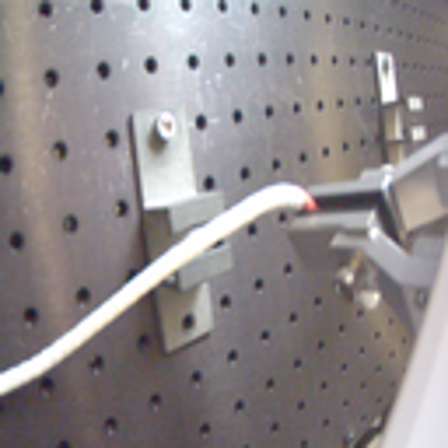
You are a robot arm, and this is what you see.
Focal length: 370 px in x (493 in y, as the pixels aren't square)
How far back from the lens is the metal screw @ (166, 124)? roughly 17.0 centimetres
